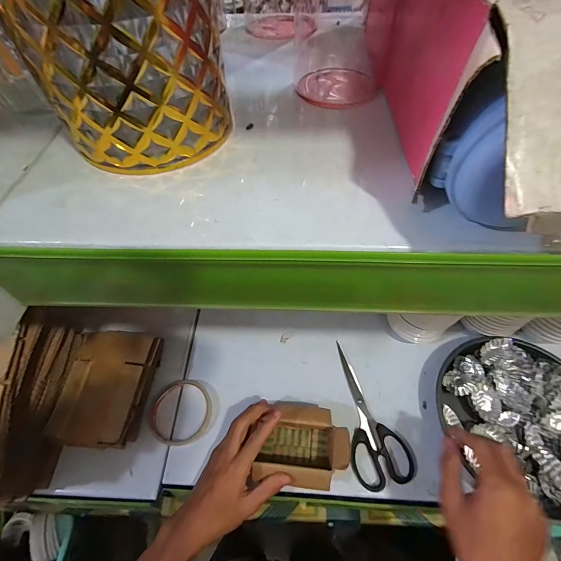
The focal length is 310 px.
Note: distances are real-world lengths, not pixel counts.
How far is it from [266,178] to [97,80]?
0.294 feet

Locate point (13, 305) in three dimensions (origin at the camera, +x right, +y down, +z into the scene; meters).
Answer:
(-0.150, 0.014, 0.171)

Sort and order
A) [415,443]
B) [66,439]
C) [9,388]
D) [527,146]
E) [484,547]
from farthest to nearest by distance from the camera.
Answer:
[415,443] → [66,439] → [9,388] → [484,547] → [527,146]

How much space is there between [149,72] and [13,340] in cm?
33.4

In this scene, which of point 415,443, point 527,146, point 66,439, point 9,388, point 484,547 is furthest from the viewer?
point 415,443

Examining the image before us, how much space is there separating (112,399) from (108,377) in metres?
0.03

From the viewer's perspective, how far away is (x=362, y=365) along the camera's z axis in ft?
1.56

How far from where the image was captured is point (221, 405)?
1.454 ft

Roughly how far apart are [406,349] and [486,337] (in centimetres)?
11.2

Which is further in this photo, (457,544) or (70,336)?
(70,336)

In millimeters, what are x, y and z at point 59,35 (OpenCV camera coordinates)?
(-89, -99, 123)

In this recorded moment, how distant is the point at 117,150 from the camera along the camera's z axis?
0.17 metres

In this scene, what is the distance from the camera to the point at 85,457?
414 millimetres

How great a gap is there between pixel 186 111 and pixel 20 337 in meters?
0.33

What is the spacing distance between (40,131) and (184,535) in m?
0.40

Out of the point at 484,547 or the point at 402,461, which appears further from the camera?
the point at 402,461

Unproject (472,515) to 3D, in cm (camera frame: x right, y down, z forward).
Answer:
(17.5, 21.4, 27.9)

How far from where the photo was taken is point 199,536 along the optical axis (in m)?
0.33

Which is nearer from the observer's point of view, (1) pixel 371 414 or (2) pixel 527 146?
(2) pixel 527 146

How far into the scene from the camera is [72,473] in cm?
40.6

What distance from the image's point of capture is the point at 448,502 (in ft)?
0.98

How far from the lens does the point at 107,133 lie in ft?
0.52

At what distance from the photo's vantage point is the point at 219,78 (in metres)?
0.17
